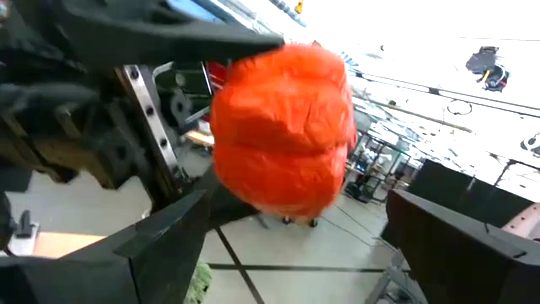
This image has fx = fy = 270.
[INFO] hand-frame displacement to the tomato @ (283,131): Left: 0.6 cm; up: 2.7 cm; forward: 0.5 cm.
